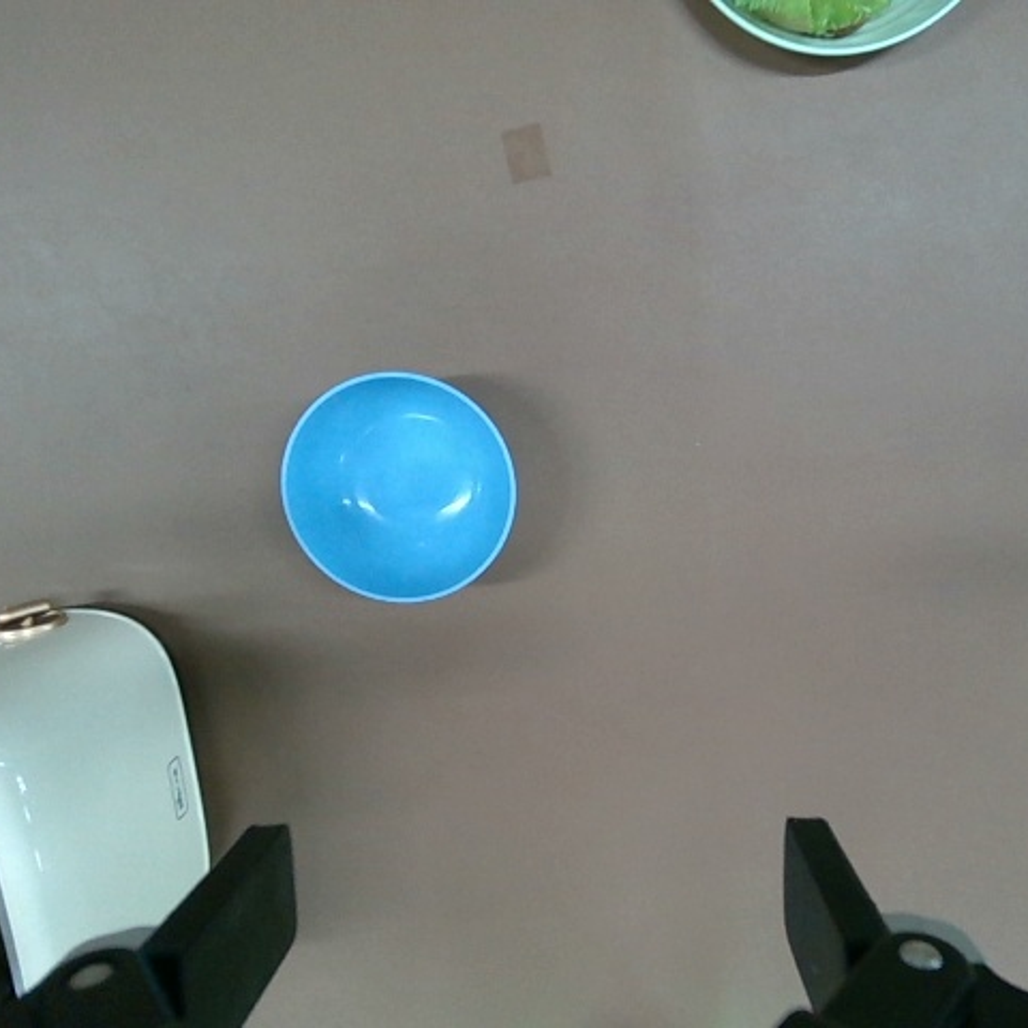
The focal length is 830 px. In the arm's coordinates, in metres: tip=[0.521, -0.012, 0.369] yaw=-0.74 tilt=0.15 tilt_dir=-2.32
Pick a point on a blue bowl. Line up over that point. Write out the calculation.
Blue bowl: at (397, 476)
Going straight down, the gripper lands at: (580, 479)
Offset right in the picture ≈ -0.114 m
Offset up in the picture ≈ 0.006 m
Picture right, in the arm's axes = (cos(yaw), sin(yaw)) = (cos(-0.74), sin(-0.74)) = (0.738, -0.674)
Picture up, in the arm's axes = (-sin(yaw), cos(yaw)) = (0.674, 0.738)
Move = offset right × picture right + offset up × picture up = -0.114 × (0.738, -0.674) + 0.006 × (0.674, 0.738) = (-0.080, 0.081) m
Target = tip + move = (0.521, -0.012) + (-0.080, 0.081) = (0.441, 0.069) m
Distance to move = √((-0.080)² + 0.081²) = 0.114 m
Lined up already (within 0.02 m)? 0.114 ≥ 0.02, so no
